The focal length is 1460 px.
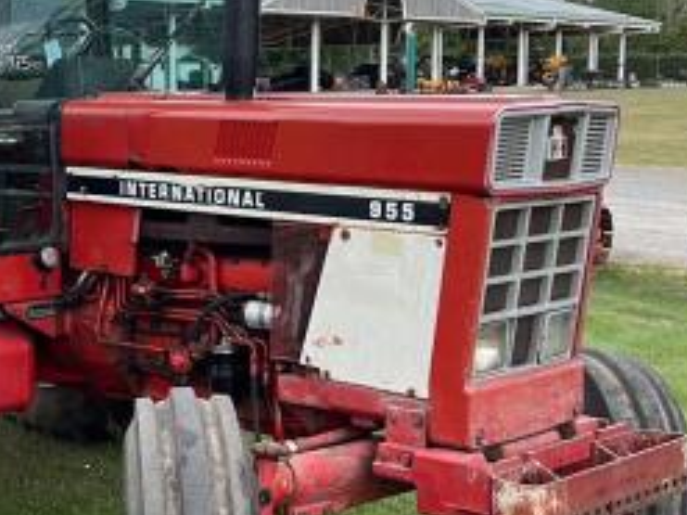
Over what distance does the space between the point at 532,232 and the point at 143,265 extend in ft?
3.97

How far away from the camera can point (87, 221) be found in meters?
4.57

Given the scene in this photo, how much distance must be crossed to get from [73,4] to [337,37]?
3704 cm

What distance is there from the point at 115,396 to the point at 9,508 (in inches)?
21.4

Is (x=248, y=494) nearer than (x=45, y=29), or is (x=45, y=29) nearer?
(x=248, y=494)

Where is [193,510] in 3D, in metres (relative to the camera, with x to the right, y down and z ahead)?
(-0.34, 0.58, 3.36)

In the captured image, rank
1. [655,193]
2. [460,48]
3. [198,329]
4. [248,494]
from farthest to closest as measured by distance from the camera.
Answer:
[460,48]
[655,193]
[198,329]
[248,494]

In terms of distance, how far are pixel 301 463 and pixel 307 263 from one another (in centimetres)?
65

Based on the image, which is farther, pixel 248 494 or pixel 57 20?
pixel 57 20

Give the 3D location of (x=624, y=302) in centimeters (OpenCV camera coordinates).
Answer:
(197, 32, 1090)

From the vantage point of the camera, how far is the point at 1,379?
4560 millimetres

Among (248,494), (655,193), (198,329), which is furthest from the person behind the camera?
(655,193)

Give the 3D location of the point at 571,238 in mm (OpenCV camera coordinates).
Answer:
(620, -54, 4211)

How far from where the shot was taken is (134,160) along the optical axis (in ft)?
14.3

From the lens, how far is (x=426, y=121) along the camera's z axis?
12.5 ft

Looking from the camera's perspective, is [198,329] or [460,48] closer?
[198,329]

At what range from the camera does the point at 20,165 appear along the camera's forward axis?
4.57m

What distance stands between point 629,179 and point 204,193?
18.2 metres

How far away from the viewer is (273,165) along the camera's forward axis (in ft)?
13.4

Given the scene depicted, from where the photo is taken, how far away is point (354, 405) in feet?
13.0

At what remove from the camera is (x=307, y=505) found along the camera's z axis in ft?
12.2

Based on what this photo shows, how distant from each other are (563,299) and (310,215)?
29.4 inches

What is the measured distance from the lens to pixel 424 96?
433cm
